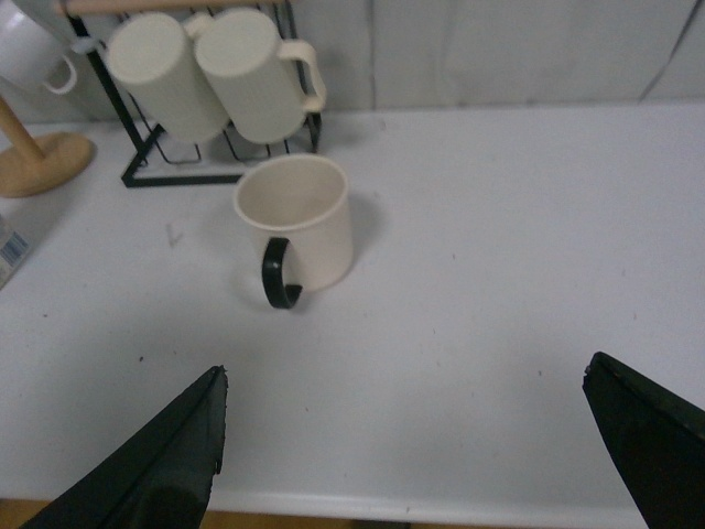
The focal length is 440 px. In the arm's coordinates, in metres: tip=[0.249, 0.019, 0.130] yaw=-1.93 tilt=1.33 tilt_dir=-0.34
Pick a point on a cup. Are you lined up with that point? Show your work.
Cup: at (290, 201)
Where the gripper would land, going straight down: below the picture
Offset right in the picture ≈ -0.076 m
Offset up in the picture ≈ 0.279 m
Picture right, in the arm's axes = (cos(yaw), sin(yaw)) = (cos(-1.93), sin(-1.93)) = (-0.352, -0.936)
Picture up, in the arm's axes = (-sin(yaw), cos(yaw)) = (0.936, -0.352)
Move = offset right * picture right + offset up * picture up = -0.076 * (-0.352, -0.936) + 0.279 * (0.936, -0.352) = (0.288, -0.027) m
Goal = tip + move = (0.249, 0.019) + (0.288, -0.027) = (0.537, -0.008) m
Distance to move = sqrt(0.288^2 + (-0.027)^2) = 0.289 m
Lined up (within 0.02 m)? 0.289 >= 0.02, so no
